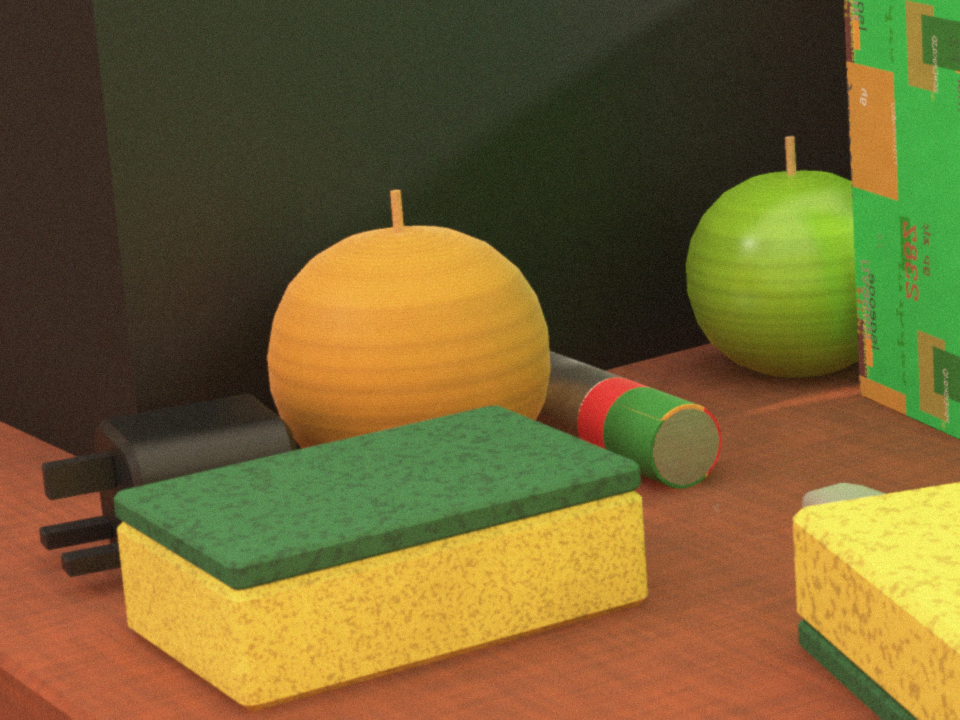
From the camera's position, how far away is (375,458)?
62.8cm

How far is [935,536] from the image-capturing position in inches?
21.96

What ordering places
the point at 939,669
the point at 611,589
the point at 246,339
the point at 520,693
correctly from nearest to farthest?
the point at 939,669 → the point at 520,693 → the point at 611,589 → the point at 246,339

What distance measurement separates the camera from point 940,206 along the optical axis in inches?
27.73

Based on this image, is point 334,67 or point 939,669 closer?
point 939,669

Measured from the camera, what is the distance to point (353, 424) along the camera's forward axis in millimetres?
679

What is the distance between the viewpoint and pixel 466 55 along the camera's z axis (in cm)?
75.9

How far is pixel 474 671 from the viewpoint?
589mm

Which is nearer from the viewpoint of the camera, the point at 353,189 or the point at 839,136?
the point at 353,189

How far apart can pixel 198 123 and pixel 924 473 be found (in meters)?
0.20

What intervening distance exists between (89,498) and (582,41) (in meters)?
0.18

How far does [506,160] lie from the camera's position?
772 mm

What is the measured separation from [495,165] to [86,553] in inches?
7.04

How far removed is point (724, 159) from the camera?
814mm

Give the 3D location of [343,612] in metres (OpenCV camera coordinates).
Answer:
(-0.028, 0.051, 0.580)

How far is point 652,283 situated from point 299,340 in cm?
15.5

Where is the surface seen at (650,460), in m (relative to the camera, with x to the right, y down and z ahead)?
(0.041, 0.024, 0.688)
